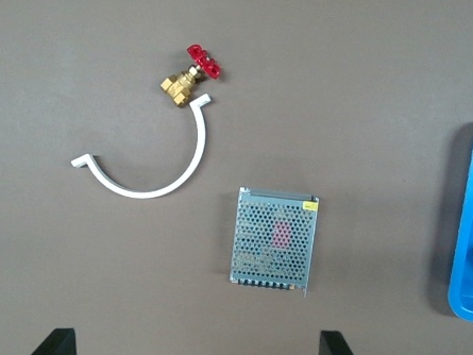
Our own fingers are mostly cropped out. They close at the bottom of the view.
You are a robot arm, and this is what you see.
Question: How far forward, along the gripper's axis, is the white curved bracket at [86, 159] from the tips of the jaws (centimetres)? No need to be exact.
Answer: 38 cm

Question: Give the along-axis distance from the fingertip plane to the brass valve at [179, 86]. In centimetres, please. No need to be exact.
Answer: 37 cm

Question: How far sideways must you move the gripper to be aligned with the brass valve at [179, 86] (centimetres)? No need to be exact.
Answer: Left by 5 cm

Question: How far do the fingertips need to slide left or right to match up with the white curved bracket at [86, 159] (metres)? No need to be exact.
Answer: Left by 0.17 m

